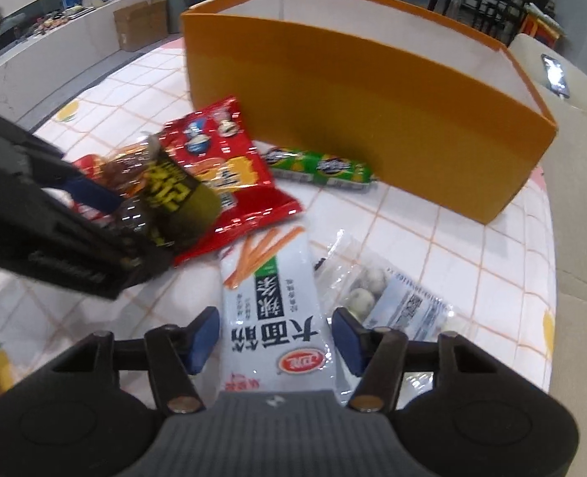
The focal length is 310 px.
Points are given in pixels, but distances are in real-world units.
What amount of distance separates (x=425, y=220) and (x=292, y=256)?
12.4cm

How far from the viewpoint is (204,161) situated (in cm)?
20.6

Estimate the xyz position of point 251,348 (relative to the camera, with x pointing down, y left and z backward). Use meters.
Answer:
(0.054, 0.020, -0.147)

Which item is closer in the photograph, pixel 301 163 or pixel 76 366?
pixel 76 366

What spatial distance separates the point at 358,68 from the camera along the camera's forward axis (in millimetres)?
183

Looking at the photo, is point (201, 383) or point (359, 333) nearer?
point (359, 333)

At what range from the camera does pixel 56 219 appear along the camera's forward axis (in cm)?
9.3

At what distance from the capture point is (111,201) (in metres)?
0.181

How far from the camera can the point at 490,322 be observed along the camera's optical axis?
0.189 meters

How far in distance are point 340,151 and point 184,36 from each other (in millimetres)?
160

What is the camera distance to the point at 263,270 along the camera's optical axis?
176 mm

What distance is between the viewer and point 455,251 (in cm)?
22.2

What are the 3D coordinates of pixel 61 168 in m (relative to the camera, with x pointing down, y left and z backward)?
(-0.043, 0.138, -0.146)

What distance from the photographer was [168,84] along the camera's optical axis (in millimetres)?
321

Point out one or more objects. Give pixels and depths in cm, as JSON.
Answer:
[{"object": "box", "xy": [364, 105], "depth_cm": 20.4}, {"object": "white spicy-strip packet", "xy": [277, 318], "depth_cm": 15.5}]

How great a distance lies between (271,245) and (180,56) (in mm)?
355

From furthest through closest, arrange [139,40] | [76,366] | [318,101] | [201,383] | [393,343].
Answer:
1. [139,40]
2. [318,101]
3. [201,383]
4. [393,343]
5. [76,366]

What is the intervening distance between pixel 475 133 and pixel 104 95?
1.304 ft
